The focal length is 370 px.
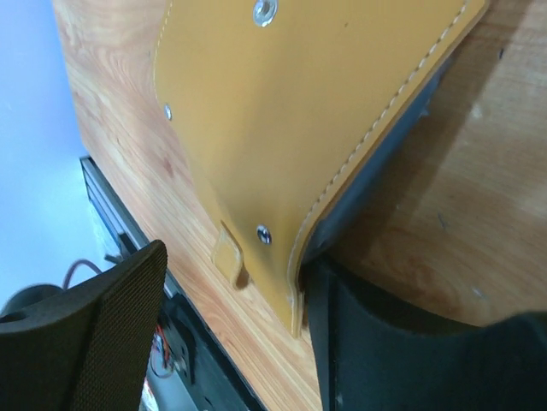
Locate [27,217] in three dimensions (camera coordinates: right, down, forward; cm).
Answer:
(-40.4, 1.9, 57.5)

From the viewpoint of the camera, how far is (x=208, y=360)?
12.29 inches

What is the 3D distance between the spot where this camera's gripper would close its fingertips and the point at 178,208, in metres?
0.135

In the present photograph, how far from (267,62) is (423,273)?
0.249 feet

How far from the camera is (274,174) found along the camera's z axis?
0.105m

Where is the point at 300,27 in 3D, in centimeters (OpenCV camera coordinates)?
(0.7, -4.5, 9.4)

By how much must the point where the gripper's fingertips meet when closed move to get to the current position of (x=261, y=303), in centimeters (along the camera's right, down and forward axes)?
(0.9, 3.5, 5.2)

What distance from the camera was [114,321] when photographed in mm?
86

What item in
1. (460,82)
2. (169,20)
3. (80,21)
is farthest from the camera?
(80,21)

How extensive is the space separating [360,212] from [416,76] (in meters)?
0.056

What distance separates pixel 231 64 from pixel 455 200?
7.5cm

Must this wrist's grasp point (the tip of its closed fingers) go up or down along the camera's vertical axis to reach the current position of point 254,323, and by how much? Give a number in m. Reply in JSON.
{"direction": "down", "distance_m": 0.051}

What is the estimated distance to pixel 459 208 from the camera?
97mm

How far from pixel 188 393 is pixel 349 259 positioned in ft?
1.111

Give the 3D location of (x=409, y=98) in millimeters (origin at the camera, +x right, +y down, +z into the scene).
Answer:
(28, -22, 77)

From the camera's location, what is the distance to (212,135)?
128 mm

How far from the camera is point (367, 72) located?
81 millimetres

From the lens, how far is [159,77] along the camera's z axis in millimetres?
148

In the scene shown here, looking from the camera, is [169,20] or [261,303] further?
[261,303]

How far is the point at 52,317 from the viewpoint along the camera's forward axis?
0.234 ft

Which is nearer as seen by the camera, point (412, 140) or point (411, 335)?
point (411, 335)

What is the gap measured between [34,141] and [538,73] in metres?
0.616

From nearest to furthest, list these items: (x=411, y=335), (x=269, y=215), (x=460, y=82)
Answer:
(x=411, y=335) < (x=460, y=82) < (x=269, y=215)

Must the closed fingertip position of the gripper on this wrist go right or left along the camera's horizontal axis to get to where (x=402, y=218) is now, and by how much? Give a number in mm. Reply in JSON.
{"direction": "right", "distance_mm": 54}

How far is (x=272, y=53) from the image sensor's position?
10.0cm

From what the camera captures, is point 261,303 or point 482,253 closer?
point 482,253

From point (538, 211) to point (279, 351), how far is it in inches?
5.98
